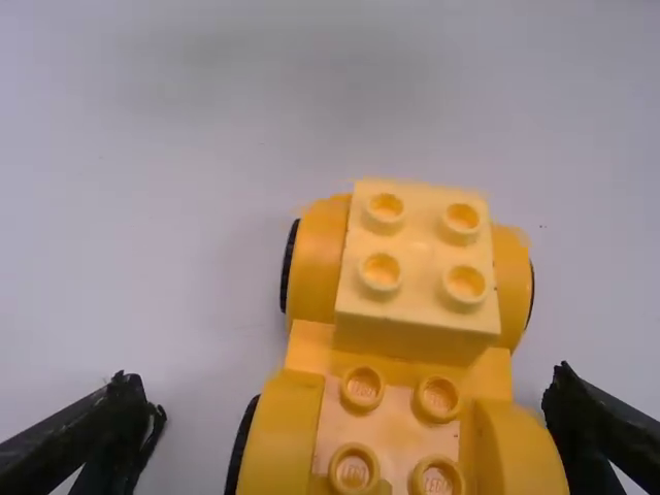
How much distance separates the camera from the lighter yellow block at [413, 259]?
0.082m
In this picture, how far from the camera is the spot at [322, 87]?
0.179m
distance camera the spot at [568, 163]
0.161m
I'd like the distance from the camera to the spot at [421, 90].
0.182m
